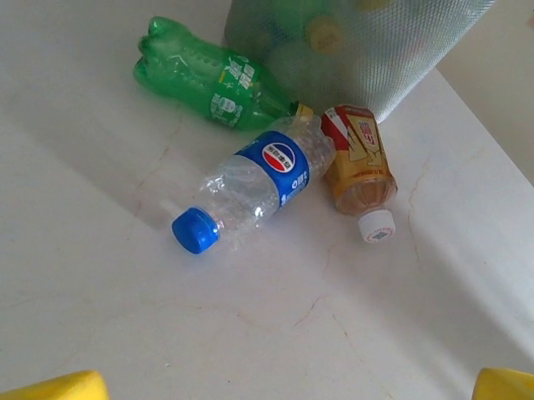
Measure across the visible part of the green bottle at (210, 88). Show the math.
Actual size ≈ 6.0 cm
Edges: (198, 112), (230, 49)
Size in pixels = √((230 - 198)² + (112 - 49)²) = 71 px
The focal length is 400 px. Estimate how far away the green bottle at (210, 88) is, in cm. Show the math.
Depth = focal length · actual size / size in pixels = 400 · 6.0 / 71 = 33.8 cm
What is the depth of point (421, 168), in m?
0.482
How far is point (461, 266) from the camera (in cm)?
41.9
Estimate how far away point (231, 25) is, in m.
0.406
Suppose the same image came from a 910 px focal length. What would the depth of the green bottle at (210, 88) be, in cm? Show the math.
Depth = focal length · actual size / size in pixels = 910 · 6.0 / 71 = 76.9 cm
